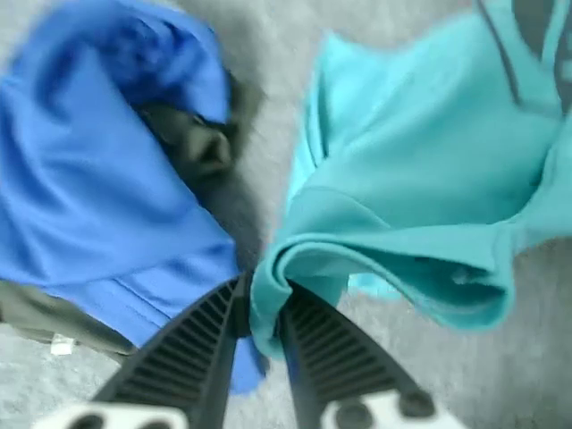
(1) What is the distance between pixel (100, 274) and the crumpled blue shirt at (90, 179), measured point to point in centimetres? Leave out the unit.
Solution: 4.7
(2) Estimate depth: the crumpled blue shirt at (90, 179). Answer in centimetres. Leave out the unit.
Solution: 19.1
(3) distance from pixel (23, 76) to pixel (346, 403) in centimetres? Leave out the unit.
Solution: 21.7
